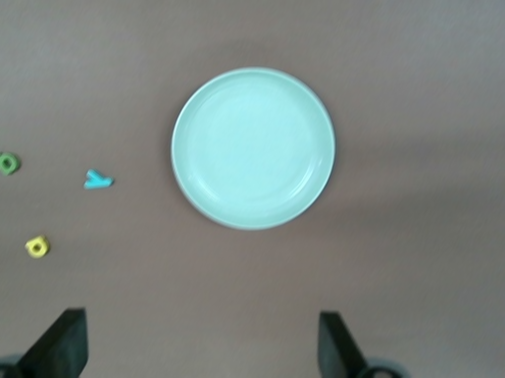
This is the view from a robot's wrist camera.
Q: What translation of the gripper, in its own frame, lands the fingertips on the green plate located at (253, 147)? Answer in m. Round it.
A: 0.04 right, 0.06 up, 0.35 forward
